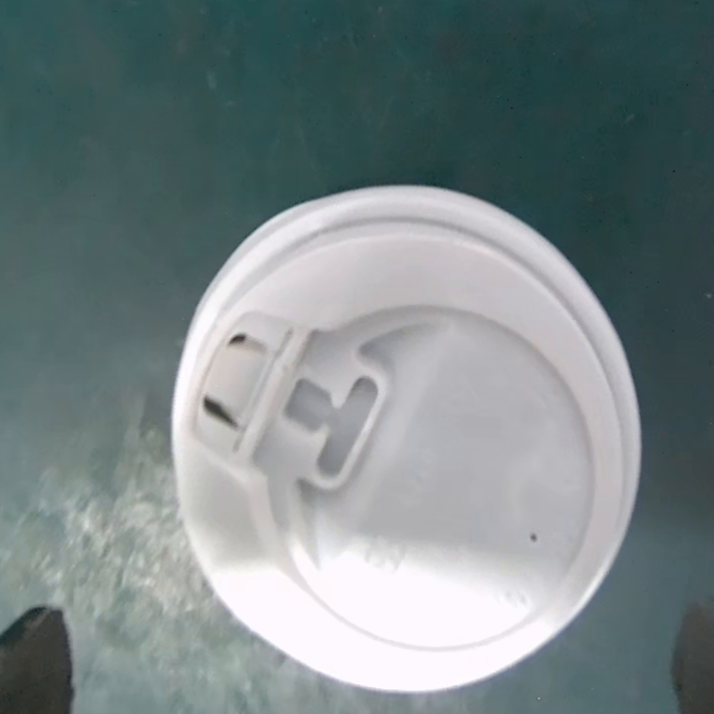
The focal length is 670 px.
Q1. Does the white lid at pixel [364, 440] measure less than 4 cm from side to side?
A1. no

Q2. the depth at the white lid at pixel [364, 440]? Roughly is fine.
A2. approximately 12 cm

